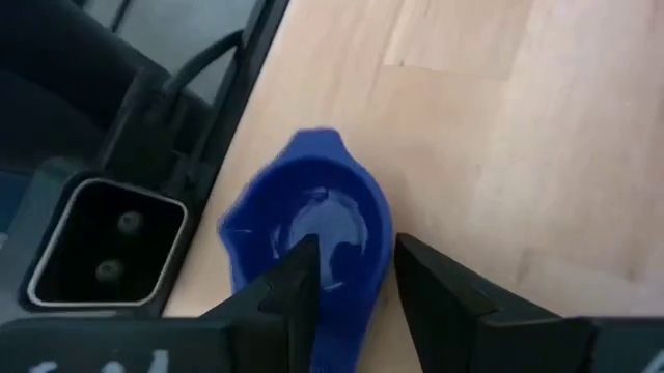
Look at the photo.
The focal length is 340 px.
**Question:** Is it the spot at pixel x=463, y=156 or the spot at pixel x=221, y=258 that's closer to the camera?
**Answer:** The spot at pixel x=463, y=156

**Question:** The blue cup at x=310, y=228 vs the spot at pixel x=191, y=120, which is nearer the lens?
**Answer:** The blue cup at x=310, y=228

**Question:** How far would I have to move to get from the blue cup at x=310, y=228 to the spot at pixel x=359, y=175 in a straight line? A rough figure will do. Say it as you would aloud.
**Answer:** Three centimetres

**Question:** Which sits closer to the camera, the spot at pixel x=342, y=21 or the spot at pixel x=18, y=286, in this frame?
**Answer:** The spot at pixel x=18, y=286

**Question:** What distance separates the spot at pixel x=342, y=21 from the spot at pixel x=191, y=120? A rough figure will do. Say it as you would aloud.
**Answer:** Seven centimetres

